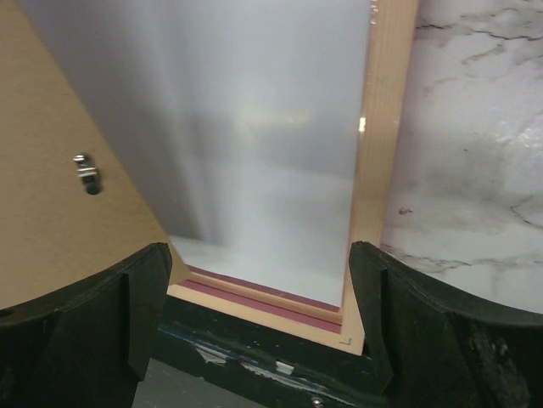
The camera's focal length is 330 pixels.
The gripper's remaining advance to be level with the small metal clip seen at (87, 172) is 3.7cm.
With respect to the gripper tips, the lateral displacement of the small metal clip seen at (87, 172) is 8.5cm left.
